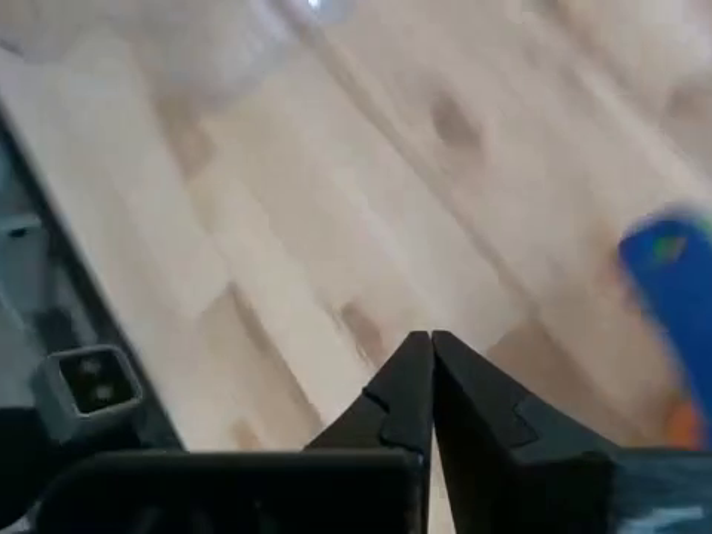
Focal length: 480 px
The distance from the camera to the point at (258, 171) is 30 centimetres.
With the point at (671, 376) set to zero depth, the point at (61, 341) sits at 12 centimetres.
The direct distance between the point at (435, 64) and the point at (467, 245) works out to 10 centimetres.
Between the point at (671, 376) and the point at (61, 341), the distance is 35 centimetres.
